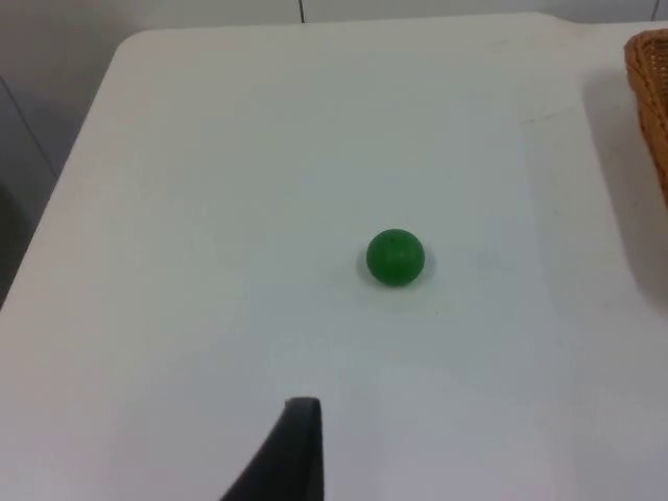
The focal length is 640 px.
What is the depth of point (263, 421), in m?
0.42
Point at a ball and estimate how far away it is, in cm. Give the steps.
Location: (396, 258)
Edge pixels: (365, 257), (425, 257)
Size in the image = 425 − 365 = 60 px
Real size ≈ 4.5 cm
Distance = focal length × real size ÷ size in the image = 640 × 4.5 ÷ 60 = 48.0 cm
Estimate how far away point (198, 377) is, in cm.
45.0
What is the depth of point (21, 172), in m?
0.95
